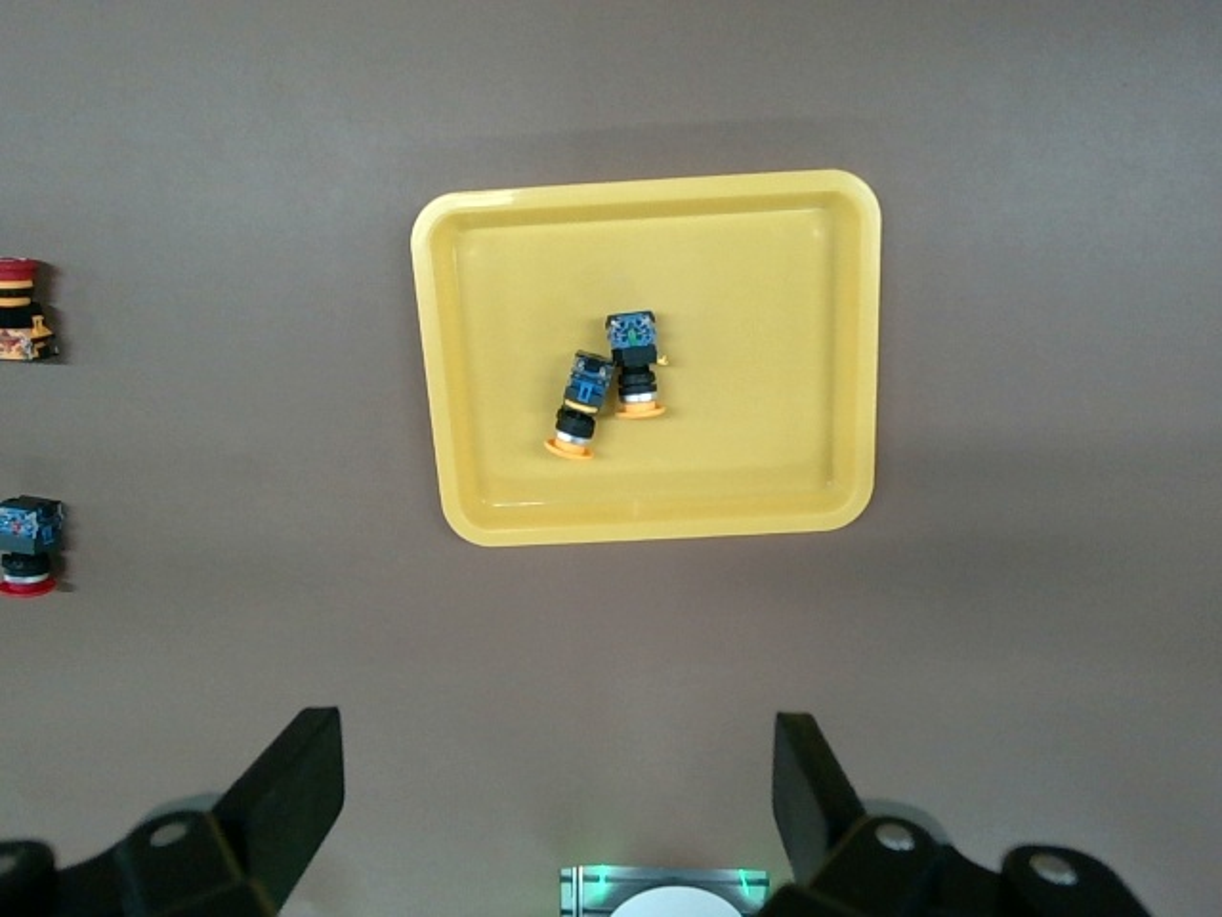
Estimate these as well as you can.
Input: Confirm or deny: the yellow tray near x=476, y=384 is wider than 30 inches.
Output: no
